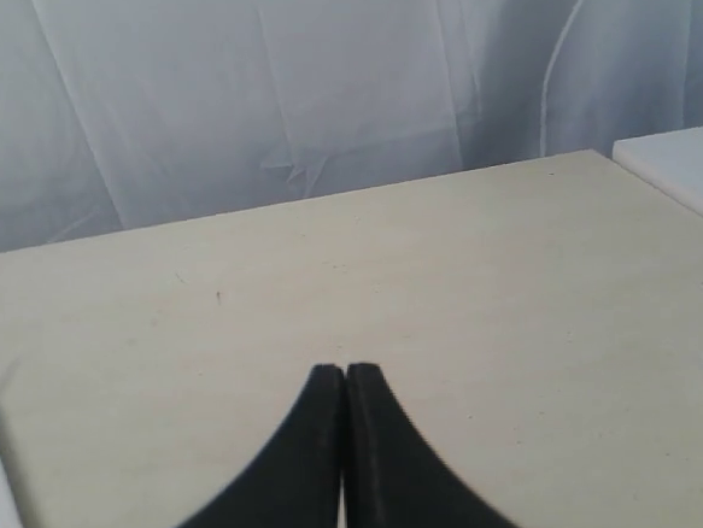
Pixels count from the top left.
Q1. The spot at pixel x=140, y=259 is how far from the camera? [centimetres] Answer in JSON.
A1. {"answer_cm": 62.4}

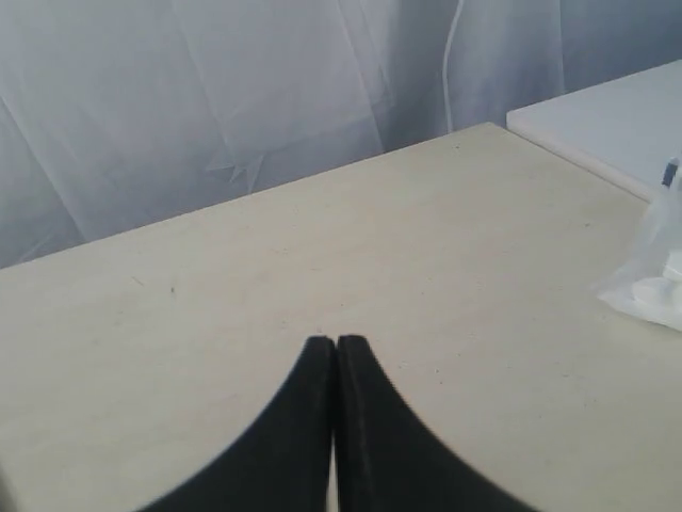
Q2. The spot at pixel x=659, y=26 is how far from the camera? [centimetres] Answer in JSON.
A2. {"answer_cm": 82.4}

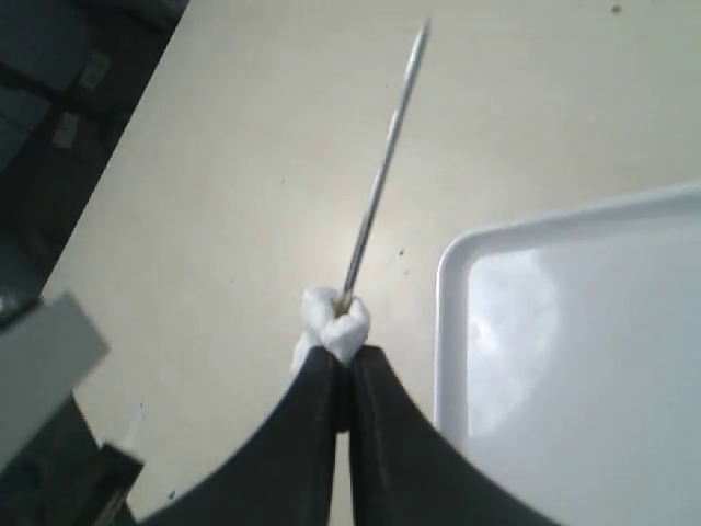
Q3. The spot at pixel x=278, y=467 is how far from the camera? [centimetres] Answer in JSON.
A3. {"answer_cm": 7.1}

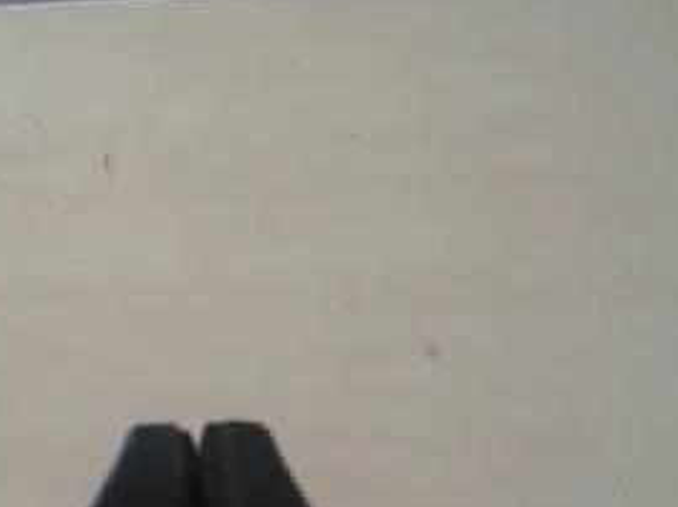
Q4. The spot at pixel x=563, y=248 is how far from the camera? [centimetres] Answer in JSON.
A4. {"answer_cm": 47.5}

